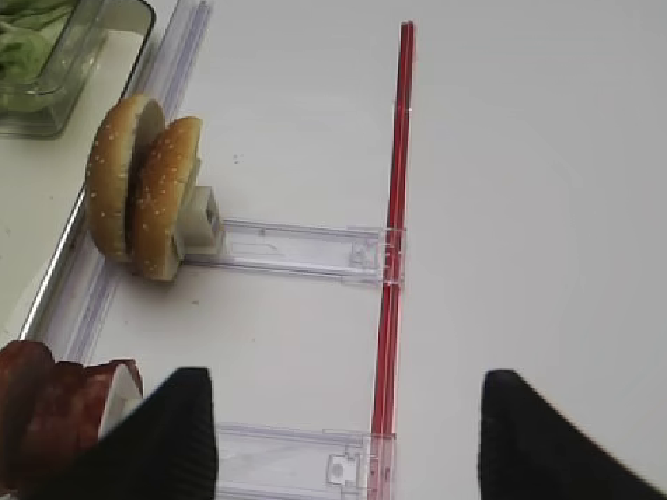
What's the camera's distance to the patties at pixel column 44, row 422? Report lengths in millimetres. About 293 millimetres from the camera.
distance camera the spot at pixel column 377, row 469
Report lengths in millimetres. Roughly 336 millimetres from the viewpoint.
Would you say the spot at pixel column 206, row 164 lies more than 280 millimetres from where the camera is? Yes.
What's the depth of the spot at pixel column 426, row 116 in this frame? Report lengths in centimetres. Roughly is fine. Approximately 48 centimetres.
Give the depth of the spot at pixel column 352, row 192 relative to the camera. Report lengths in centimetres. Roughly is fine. 44 centimetres from the camera.
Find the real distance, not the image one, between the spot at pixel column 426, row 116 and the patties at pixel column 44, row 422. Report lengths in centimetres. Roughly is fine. Roughly 31 centimetres in a straight line.
